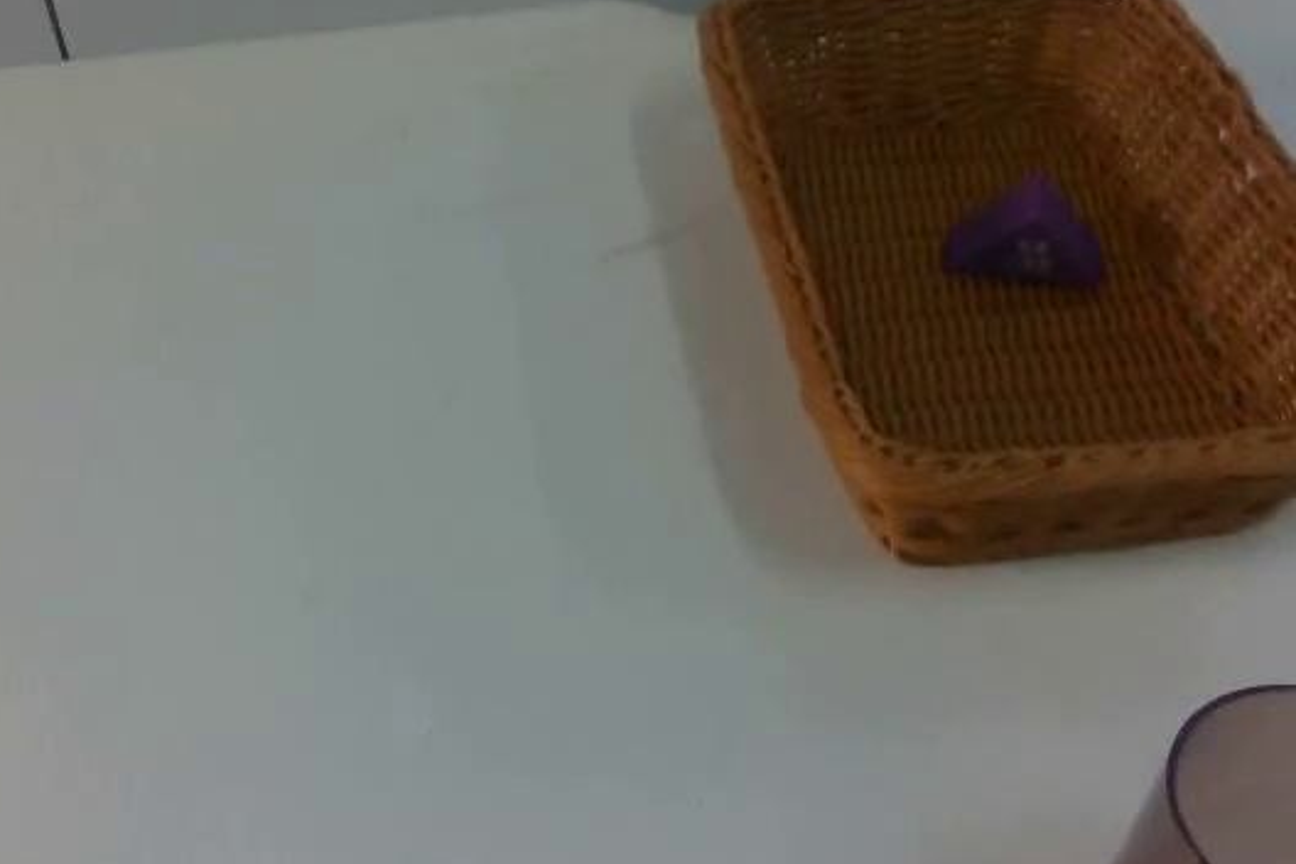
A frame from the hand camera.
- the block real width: 2.1 inches
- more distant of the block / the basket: the block
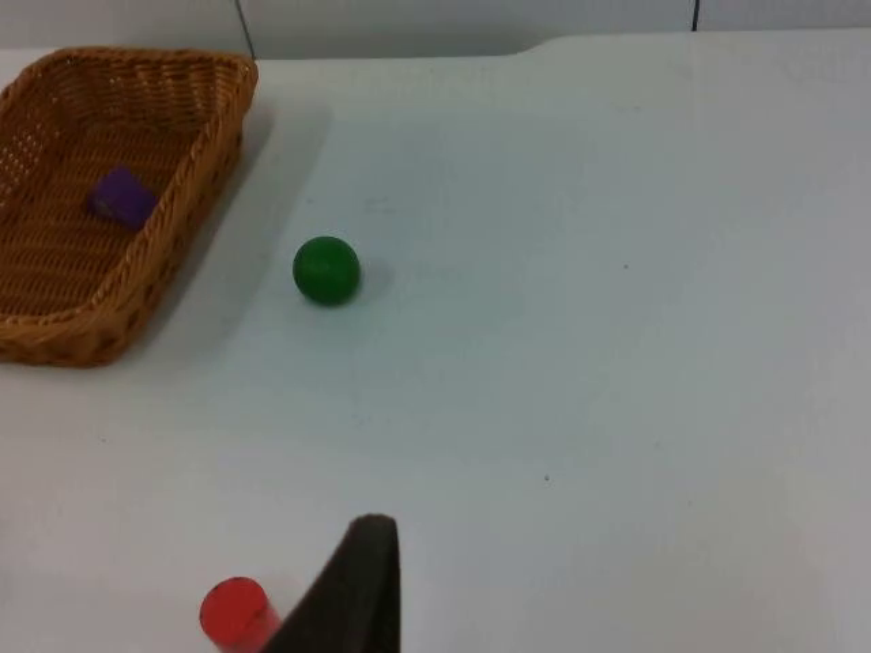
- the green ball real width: 1.7 inches
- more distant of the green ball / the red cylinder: the green ball
